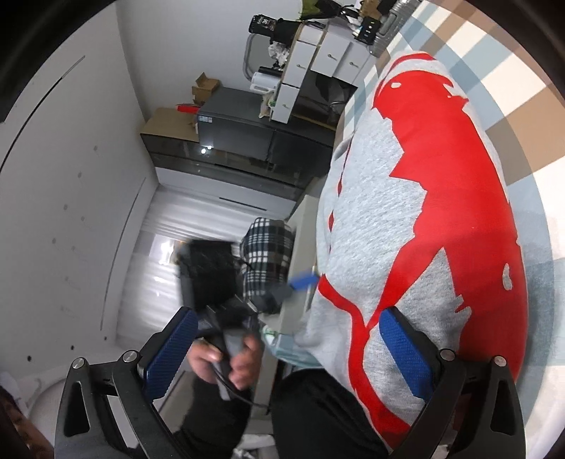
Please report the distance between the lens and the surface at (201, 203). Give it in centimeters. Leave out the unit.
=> 340.9
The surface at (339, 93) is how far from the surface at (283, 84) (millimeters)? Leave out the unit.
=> 416
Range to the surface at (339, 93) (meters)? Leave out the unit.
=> 1.292
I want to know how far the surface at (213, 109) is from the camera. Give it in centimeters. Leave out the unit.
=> 159.9
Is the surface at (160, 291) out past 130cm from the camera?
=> Yep
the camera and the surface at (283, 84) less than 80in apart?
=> Yep
